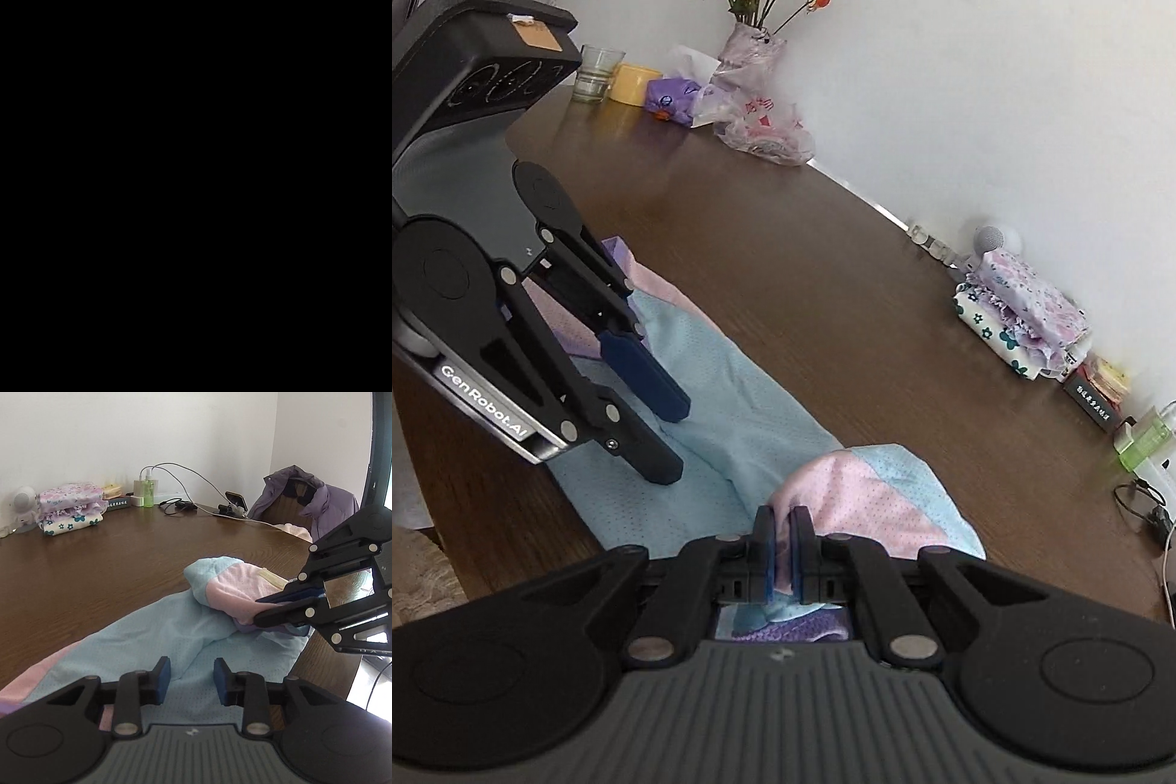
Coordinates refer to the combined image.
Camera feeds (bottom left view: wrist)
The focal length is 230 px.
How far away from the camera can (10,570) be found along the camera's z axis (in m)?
0.29

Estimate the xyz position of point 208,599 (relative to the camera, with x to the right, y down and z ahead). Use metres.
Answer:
(0.011, 0.011, 0.205)

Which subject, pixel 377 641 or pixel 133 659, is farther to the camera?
pixel 133 659

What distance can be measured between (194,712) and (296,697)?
85mm

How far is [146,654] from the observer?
0.17 m

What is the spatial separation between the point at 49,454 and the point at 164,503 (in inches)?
16.53

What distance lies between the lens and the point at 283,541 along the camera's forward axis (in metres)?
0.49

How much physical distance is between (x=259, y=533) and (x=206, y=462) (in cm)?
60.3

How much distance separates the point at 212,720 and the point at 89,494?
0.51 meters

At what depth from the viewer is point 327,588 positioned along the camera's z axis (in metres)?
0.32

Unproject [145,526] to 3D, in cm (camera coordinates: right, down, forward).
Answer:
(-11.4, -14.1, 48.5)

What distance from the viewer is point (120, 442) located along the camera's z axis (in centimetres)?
62.5

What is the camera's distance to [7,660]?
0.15 m

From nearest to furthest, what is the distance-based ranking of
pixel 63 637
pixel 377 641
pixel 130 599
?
pixel 377 641 → pixel 63 637 → pixel 130 599

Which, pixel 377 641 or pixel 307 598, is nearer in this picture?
pixel 377 641

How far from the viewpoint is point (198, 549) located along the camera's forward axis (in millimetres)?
387

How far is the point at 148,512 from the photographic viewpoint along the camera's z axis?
0.61 metres
